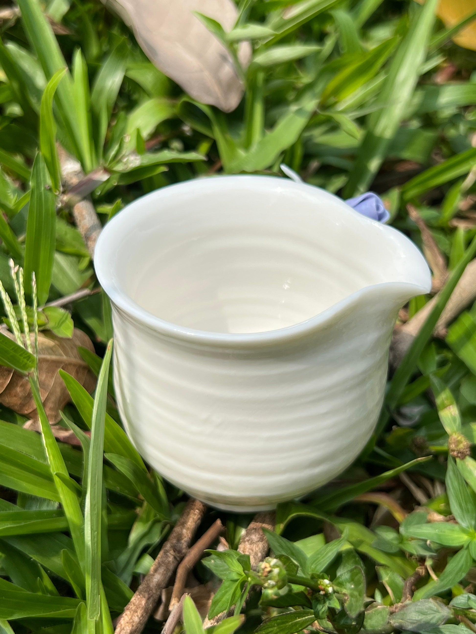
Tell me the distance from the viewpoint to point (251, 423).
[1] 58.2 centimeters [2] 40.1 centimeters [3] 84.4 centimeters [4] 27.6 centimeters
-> 4
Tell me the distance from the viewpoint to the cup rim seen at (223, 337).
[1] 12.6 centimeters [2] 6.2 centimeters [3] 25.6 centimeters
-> 3
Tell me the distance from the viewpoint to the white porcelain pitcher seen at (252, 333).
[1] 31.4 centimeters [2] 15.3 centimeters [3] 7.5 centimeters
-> 1
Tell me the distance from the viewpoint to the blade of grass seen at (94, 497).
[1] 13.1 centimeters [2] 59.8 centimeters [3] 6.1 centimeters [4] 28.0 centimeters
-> 4
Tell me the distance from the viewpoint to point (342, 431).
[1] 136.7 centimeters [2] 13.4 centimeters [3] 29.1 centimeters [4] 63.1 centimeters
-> 3
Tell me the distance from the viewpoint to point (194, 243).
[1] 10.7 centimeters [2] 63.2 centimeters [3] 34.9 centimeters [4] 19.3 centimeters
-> 3
